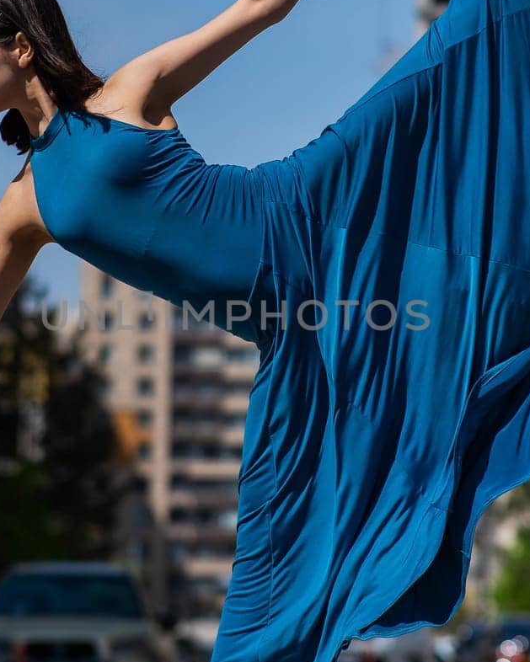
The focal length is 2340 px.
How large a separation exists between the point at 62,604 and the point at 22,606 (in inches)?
14.4

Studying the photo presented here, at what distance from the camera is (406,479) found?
231 inches

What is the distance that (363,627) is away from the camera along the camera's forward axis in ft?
18.6

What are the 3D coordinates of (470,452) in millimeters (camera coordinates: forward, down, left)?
(5979, 310, -524)

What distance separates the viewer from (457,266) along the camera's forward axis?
6041 millimetres

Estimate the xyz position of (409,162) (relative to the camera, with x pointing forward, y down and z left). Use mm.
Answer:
(6096, -440, -377)

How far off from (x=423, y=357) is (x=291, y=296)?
1.23 ft

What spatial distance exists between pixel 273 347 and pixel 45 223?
655mm

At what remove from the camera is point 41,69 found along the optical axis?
5.98 meters

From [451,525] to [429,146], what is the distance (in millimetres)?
1006

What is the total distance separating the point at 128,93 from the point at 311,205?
546mm

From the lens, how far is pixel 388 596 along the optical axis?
5671mm

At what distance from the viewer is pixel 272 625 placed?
5773mm

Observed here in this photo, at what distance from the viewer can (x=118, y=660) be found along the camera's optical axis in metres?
20.1

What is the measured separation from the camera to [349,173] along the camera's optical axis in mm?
6020

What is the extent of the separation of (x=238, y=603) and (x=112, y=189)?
3.51 ft

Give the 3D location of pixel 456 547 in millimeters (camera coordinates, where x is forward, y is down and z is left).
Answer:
(5817, 538, -474)

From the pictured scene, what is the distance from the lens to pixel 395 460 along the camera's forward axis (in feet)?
19.3
